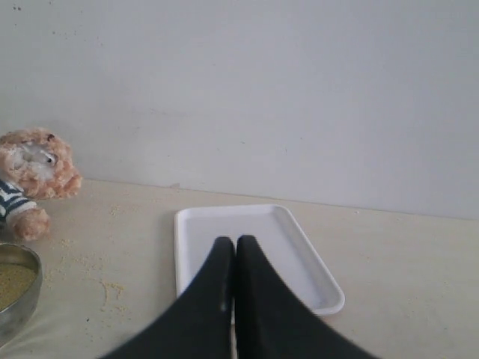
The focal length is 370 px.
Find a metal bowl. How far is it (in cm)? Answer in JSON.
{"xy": [13, 317], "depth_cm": 33.7}
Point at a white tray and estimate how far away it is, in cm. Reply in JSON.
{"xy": [290, 252], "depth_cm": 54.2}
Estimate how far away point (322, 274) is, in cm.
49.0
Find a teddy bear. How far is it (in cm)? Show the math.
Position in the image: (39, 171)
Edges: (41, 128), (41, 237)
Apparent size = 237 − 128 = 109 px
Real size ≈ 16.1 cm
Depth = focal length × real size / apparent size = 370 × 16.1 / 109 = 54.7 cm
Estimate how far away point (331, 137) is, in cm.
64.3
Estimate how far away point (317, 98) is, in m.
0.617
